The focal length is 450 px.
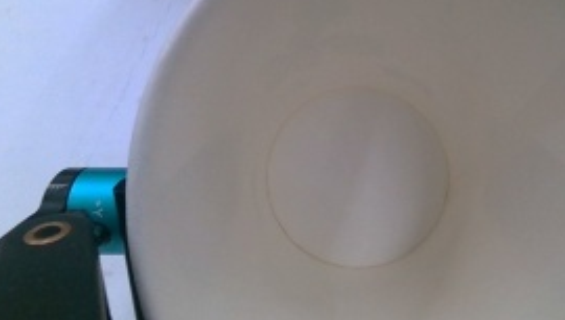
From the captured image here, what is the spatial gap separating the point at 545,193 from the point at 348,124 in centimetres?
4.9

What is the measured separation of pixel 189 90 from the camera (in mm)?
80

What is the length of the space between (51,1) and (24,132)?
0.11 meters

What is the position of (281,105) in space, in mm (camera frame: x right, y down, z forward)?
(0, -13, 103)

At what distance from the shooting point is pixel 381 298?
10.2 centimetres

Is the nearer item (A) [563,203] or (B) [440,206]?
(A) [563,203]

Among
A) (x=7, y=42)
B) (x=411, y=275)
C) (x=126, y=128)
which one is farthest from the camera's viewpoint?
(x=7, y=42)

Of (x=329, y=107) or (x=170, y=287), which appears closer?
(x=170, y=287)

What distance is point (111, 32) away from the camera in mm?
298

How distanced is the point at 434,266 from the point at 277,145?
47 mm

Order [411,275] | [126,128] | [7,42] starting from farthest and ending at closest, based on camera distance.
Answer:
[7,42] → [126,128] → [411,275]

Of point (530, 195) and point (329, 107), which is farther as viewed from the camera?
point (329, 107)

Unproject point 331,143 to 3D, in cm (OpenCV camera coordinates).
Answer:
(1.3, -0.4, 11.5)

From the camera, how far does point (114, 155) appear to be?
0.811 ft

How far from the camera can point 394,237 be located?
11.6 cm

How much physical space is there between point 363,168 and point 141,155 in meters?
0.06

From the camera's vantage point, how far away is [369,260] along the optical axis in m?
0.12

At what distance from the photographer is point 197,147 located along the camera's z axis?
0.281ft

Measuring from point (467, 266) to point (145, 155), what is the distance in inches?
2.66

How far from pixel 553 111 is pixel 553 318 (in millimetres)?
36

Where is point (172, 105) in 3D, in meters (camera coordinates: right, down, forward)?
(-0.019, -0.009, 0.079)

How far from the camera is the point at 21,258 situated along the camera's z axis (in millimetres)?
65

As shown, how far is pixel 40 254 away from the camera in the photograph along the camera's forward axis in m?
0.07
